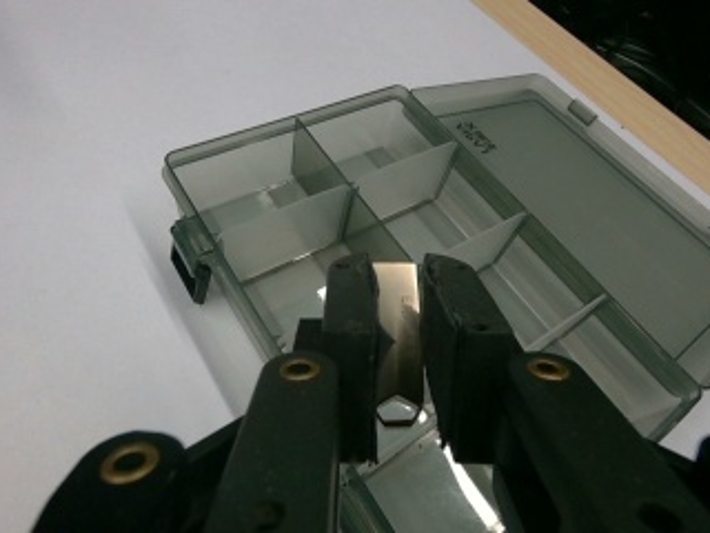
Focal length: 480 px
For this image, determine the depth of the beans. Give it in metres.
Not in the image
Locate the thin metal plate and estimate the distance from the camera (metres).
x=398, y=323, 0.093 m
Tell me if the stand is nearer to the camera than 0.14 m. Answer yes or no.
No stand in this image
